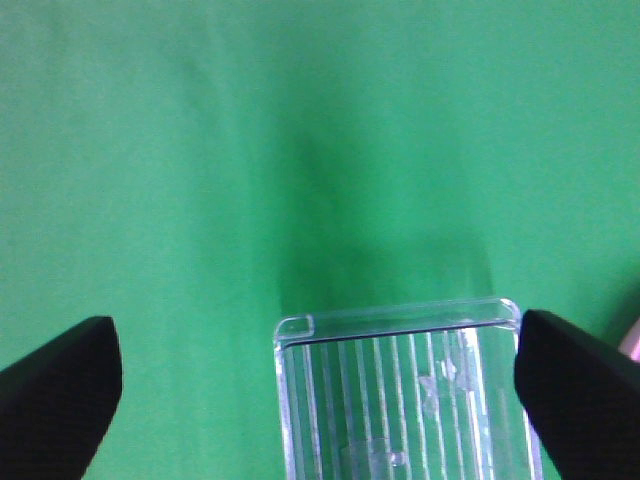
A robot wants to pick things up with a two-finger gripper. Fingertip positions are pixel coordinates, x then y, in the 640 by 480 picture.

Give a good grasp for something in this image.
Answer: [[293, 355], [294, 292]]

